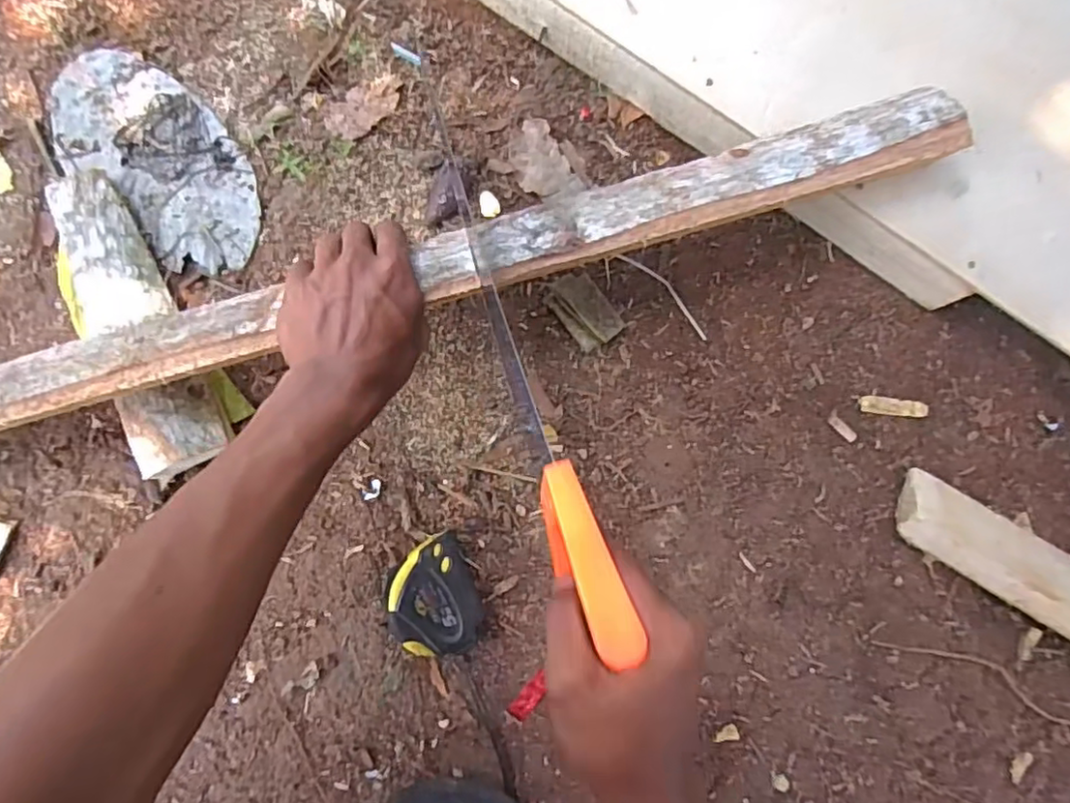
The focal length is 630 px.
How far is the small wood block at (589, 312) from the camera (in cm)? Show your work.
Edges: (557, 278), (608, 343)
True size ≈ 6.5 cm
Size in pixels = √((608 - 557)² + (343 - 278)²) = 83 px
Distance from the camera = focal length · true size / size in pixels = 630 · 6.5 / 83 = 49.3 cm
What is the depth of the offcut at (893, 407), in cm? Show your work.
Edges: (857, 402), (928, 412)
True size ≈ 5.9 cm
Size in pixels = √((928 - 857)² + (412 - 402)²) = 72 px
Distance from the camera = focal length · true size / size in pixels = 630 · 5.9 / 72 = 51.6 cm
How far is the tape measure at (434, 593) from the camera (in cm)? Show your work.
Edges: (440, 533), (440, 656)
True size ≈ 9.0 cm
Size in pixels = 656 - 533 = 123 px
Distance from the camera = focal length · true size / size in pixels = 630 · 9.0 / 123 = 46.1 cm
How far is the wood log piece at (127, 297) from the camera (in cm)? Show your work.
Edges: (66, 175), (195, 466)
True size ≈ 23.6 cm
Size in pixels = √((195 - 66)² + (466 - 175)²) = 318 px
Distance from the camera = focal length · true size / size in pixels = 630 · 23.6 / 318 = 46.8 cm
